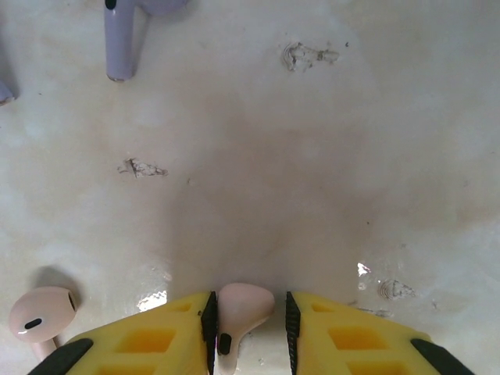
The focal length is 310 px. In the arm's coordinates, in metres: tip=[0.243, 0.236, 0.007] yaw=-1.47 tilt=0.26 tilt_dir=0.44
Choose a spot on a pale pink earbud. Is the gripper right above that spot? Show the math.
Pale pink earbud: pixel (243, 303)
Spot straight below the gripper: (252, 306)
Gap right in the picture ≈ -0.002 m
Gap up in the picture ≈ 0.004 m
Picture right, in the arm's axes = (cos(yaw), sin(yaw)) = (cos(-1.47), sin(-1.47)) = (0.101, -0.995)
Picture up, in the arm's axes = (-sin(yaw), cos(yaw)) = (0.995, 0.101)
Move = gap right × picture right + gap up × picture up = -0.002 × (0.101, -0.995) + 0.004 × (0.995, 0.101) = (0.004, 0.002) m
New position = tip + move = (0.243, 0.236) + (0.004, 0.002) = (0.247, 0.238) m
Length of the move = √(0.004² + 0.002²) = 0.004 m
Lined up (within 0.02 m)? 0.004 < 0.02, so yes
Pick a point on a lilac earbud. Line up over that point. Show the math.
Lilac earbud: pixel (121, 40)
Spot straight below the gripper: (252, 306)
Gap right in the picture ≈ -0.030 m
Gap up in the picture ≈ 0.074 m
Picture right, in the arm's axes = (cos(yaw), sin(yaw)) = (cos(-1.47), sin(-1.47)) = (0.101, -0.995)
Picture up, in the arm's axes = (-sin(yaw), cos(yaw)) = (0.995, 0.101)
Move = gap right × picture right + gap up × picture up = -0.030 × (0.101, -0.995) + 0.074 × (0.995, 0.101) = (0.071, 0.037) m
New position = tip + move = (0.243, 0.236) + (0.071, 0.037) = (0.314, 0.273) m
Length of the move = √(0.071² + 0.037²) = 0.080 m
Lined up before moving (within 0.02 m)? 0.080 ≥ 0.02, so no
